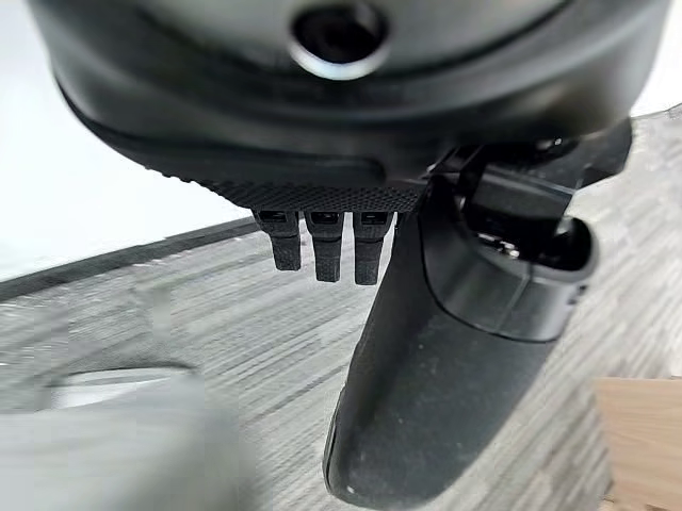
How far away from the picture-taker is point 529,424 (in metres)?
0.93

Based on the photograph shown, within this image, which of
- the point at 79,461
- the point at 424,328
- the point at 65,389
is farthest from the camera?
the point at 65,389

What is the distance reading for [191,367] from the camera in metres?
0.55

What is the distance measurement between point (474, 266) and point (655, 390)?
122.6 centimetres

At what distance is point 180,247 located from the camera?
0.57 metres

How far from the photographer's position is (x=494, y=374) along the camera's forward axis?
0.204ft

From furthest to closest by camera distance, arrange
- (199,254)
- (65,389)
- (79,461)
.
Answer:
(199,254), (65,389), (79,461)

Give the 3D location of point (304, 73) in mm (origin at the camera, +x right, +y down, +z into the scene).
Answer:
(-7, -27, 45)

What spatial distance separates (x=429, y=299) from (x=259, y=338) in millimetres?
599

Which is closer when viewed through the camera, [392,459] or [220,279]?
[392,459]

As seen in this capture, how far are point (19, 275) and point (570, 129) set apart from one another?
2.179 feet

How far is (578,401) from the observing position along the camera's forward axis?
105.1cm

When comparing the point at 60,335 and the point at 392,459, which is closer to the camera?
the point at 392,459

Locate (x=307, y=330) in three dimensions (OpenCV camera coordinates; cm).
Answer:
(-9.8, 12.4, 65.9)

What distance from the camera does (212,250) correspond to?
598 mm

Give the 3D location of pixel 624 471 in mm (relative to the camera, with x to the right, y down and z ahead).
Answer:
(808, 607, 982)

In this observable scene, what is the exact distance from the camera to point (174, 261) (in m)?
0.57

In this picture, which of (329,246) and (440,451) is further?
(329,246)

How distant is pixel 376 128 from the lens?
1.96 inches

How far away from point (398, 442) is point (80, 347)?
594 mm

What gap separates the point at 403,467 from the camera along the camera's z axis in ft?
0.26

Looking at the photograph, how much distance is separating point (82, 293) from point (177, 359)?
17.1cm

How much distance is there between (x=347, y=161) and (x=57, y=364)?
0.62 meters
